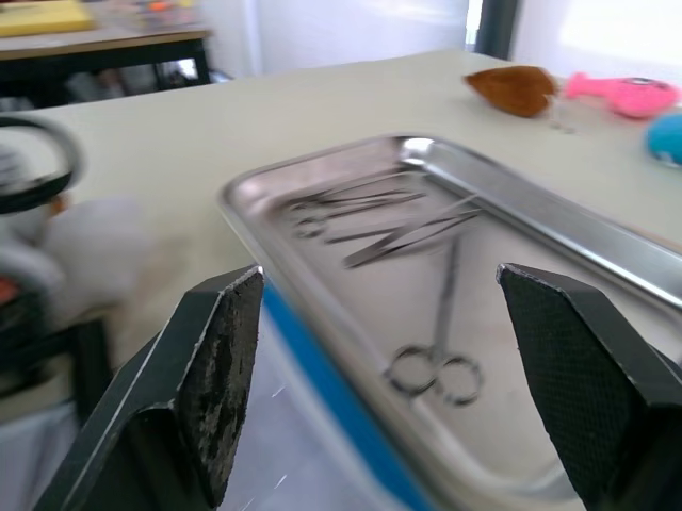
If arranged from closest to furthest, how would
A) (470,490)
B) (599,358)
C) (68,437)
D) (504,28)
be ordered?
(599,358) → (470,490) → (68,437) → (504,28)

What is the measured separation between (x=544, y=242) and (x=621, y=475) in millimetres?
268

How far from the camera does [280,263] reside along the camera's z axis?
0.231m

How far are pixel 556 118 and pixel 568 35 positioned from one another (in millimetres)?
439

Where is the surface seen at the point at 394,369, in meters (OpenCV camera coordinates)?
(0.027, 0.059, 0.211)

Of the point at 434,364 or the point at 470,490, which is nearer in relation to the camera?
the point at 470,490

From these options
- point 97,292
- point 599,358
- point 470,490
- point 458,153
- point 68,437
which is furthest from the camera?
point 458,153

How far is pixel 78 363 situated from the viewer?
19.4 centimetres

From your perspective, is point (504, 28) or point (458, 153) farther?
point (504, 28)

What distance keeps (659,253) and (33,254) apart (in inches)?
13.41

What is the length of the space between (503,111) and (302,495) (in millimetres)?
520

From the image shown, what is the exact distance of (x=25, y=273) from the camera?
0.588 ft

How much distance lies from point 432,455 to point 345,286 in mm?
133

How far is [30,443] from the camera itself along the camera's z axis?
0.178m

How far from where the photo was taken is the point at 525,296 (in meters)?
0.090

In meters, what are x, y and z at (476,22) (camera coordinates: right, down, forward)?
(0.306, -0.521, 0.933)

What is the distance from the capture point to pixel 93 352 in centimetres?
19.7

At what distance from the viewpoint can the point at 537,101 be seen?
50.0 cm

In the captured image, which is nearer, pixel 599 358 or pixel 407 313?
pixel 599 358

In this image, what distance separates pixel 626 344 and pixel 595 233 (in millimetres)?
253

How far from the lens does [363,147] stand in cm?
39.6

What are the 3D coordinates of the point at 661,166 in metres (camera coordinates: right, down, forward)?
(0.321, -0.087, 0.413)

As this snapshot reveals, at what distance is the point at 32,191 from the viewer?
16.8cm
